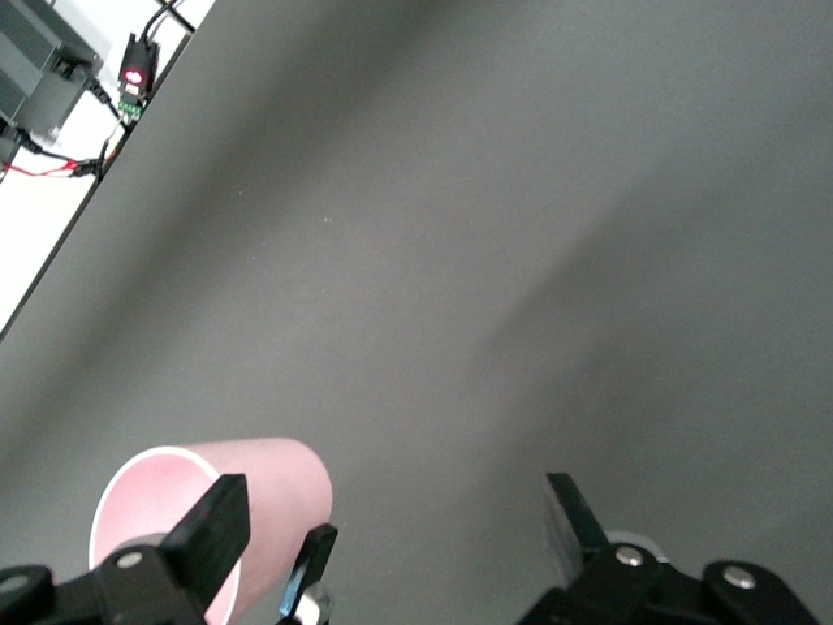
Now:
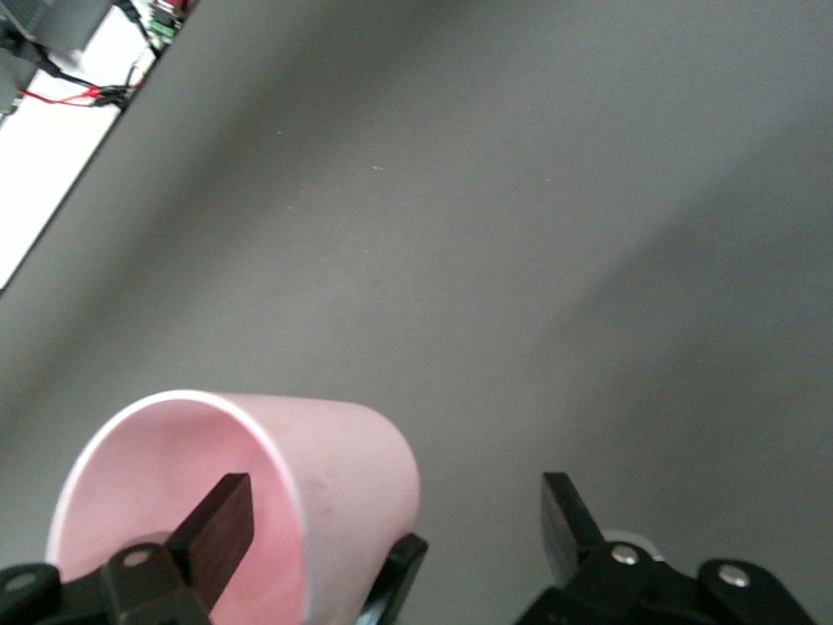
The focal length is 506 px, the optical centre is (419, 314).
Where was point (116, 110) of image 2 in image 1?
[93, 179]
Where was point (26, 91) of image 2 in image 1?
[10, 166]
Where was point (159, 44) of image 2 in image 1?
[128, 122]
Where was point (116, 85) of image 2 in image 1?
[92, 158]
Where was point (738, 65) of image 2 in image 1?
[615, 124]
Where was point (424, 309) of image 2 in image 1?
[377, 337]
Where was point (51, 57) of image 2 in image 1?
[32, 137]
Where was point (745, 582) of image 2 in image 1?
on the gripper
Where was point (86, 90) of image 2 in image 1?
[65, 164]
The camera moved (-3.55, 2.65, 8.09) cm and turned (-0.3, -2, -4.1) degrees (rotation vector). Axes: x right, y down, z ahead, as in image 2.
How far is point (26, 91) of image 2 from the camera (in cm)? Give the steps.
Match in image 1: (10, 166)
Lens distortion: small
Corrected for the turn = (10, 166) rotated by (0.3, 2, 4.1) degrees = (49, 140)
Parallax in y = 140 - 91 = 49 px
Pixels from centre = 140 - 314 = -174 px
Depth = (focal length * move down - pixels from centre * move ahead) / parallax = (506 * 2.65 - (-174) * 8.09) / 49 = (1340.9 - (-1407.66)) / 49 = 2748.56 / 49 = 56.1 cm
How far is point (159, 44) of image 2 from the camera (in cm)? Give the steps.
Match in image 1: (128, 122)
Lens distortion: small
Corrected for the turn = (128, 122) rotated by (0.3, 2, 4.1) degrees = (165, 103)
Parallax in y = 103 - 44 = 59 px
Pixels from centre = 103 - 314 = -211 px
Depth = (focal length * move down - pixels from centre * move ahead) / parallax = (506 * 2.65 - (-211) * 8.09) / 59 = (1340.9 - (-1706.99)) / 59 = 3047.89 / 59 = 51.7 cm
